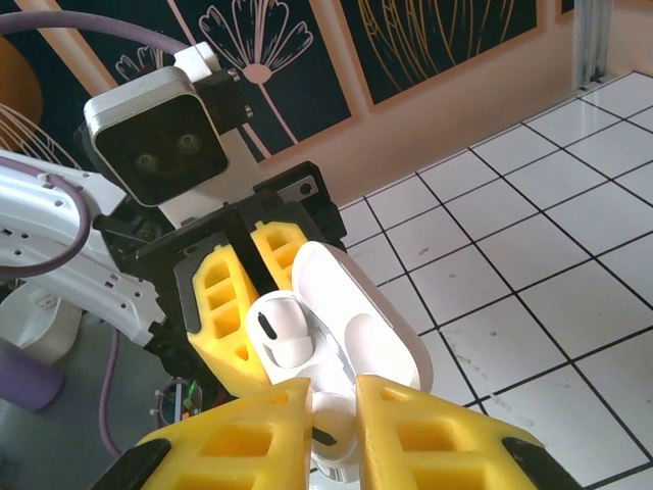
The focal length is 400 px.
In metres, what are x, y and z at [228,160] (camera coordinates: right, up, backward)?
(-0.040, 0.036, -0.166)

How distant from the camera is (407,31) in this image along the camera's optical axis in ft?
2.108

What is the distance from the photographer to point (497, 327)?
0.457 meters

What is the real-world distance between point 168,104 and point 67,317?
734 millimetres

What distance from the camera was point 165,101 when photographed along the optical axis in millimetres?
139

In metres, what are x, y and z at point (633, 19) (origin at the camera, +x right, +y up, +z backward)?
(0.490, 0.366, -0.639)

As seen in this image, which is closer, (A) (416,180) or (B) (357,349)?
(B) (357,349)

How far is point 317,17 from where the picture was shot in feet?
1.972

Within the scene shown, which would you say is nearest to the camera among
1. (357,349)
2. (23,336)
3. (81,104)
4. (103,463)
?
(357,349)

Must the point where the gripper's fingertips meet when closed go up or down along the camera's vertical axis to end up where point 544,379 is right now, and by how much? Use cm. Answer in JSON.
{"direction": "down", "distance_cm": 9.6}

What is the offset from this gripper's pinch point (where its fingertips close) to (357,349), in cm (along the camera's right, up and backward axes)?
(0.7, 0.7, -1.9)

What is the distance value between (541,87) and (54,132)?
840 mm

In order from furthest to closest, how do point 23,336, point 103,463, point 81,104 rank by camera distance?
point 23,336 → point 81,104 → point 103,463

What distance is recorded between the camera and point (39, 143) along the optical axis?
608 mm

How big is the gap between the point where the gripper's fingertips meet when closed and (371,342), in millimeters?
21

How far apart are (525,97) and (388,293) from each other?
0.500 meters

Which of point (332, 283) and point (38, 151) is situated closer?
point (332, 283)

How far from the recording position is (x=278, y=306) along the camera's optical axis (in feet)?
0.399

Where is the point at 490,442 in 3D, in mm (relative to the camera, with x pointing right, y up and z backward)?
(25, -30, -61)

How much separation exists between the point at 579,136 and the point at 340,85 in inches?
15.13

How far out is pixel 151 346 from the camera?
44.2cm

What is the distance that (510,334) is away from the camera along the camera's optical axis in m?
0.445

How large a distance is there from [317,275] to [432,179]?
60.3cm

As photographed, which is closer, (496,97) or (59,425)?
(59,425)

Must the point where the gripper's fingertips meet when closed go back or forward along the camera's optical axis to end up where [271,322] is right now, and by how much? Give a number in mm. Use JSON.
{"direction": "forward", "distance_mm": 28}

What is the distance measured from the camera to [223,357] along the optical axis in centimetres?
13.3

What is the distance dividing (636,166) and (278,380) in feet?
2.028
